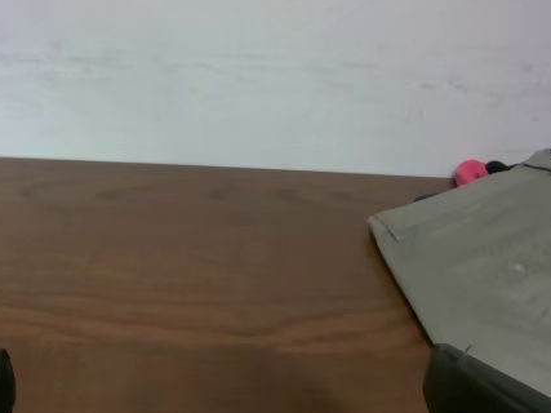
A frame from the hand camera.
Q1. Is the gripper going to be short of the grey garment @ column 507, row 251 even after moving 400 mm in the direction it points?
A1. nope

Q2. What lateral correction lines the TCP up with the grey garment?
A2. 270 mm to the right

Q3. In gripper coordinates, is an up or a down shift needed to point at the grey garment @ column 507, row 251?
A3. down

